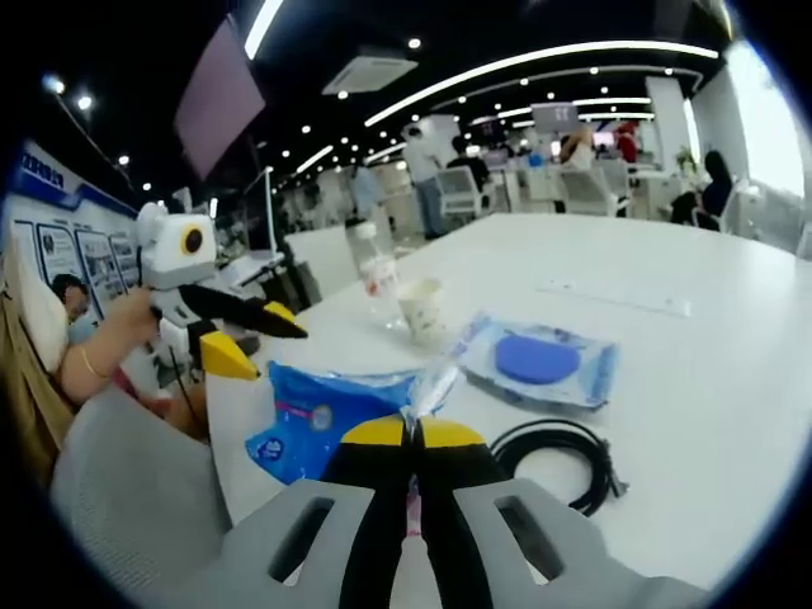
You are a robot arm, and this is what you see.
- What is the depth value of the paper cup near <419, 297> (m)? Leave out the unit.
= 0.386
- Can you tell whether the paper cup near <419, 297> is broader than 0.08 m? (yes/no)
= no
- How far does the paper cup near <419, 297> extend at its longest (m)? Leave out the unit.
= 0.093
